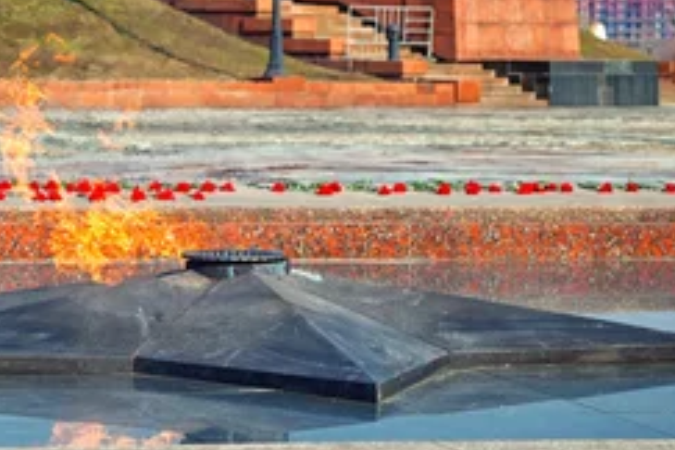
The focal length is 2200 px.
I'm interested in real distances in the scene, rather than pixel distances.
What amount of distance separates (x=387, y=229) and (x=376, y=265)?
275 mm

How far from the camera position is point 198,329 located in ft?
21.7

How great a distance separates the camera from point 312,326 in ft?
21.1

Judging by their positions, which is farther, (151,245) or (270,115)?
(270,115)

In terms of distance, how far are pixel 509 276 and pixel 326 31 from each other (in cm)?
2831

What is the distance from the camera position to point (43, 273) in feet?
30.3

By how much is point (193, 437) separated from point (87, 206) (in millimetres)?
4964

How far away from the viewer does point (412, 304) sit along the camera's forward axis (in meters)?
7.28

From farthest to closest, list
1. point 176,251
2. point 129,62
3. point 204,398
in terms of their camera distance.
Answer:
point 129,62
point 176,251
point 204,398

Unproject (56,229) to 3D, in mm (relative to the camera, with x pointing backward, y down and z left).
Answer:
(-9729, 20, 1243)

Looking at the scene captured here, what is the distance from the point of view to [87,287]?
280 inches

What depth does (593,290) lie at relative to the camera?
9179mm

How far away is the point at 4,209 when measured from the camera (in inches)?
390

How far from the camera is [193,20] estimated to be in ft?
115

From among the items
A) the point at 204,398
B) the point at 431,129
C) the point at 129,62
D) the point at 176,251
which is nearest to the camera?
the point at 204,398

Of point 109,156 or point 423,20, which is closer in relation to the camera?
point 109,156

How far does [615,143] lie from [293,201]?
10.8 meters

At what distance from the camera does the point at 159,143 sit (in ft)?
63.1

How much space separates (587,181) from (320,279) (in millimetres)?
6955

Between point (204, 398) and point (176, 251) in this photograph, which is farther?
point (176, 251)

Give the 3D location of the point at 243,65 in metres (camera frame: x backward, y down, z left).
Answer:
(-32.44, -2.35, 1.39)

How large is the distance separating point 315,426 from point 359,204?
4920mm

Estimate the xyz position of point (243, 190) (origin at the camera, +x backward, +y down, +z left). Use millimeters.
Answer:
(-11825, -186, 506)
